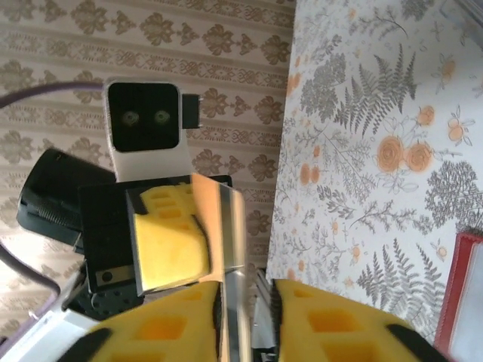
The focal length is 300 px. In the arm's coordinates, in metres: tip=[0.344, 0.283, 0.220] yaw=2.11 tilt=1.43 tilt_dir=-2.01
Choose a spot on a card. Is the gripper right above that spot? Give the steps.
Card: at (230, 227)
Where the gripper would land: (247, 292)
Gap right in the image ≈ 0.004 m
Gap up in the image ≈ 0.021 m
Image right, in the arm's axes = (cos(yaw), sin(yaw)) = (cos(2.11), sin(2.11)) = (-0.513, 0.858)
Image up, in the arm's axes = (-sin(yaw), cos(yaw)) = (-0.858, -0.513)
Move = gap right * image right + gap up * image up = 0.004 * (-0.513, 0.858) + 0.021 * (-0.858, -0.513) = (-0.020, -0.007) m
New position = tip + move = (0.344, 0.283) + (-0.020, -0.007) = (0.324, 0.276) m
Length of the move = sqrt((-0.020)^2 + (-0.007)^2) = 0.021 m
Lined up (within 0.02 m)? 0.021 >= 0.02, so no
